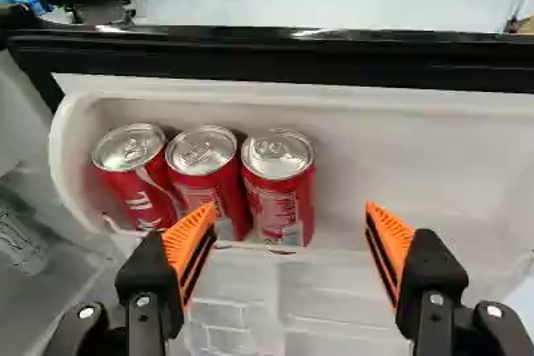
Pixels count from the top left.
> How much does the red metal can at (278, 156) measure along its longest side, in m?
0.096 metres.
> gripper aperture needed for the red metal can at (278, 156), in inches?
1.9 inches.
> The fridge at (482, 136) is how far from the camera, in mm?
234 millimetres.
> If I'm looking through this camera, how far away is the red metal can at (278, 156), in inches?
9.0 inches.
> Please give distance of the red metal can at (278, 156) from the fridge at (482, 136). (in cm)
15.1 centimetres.
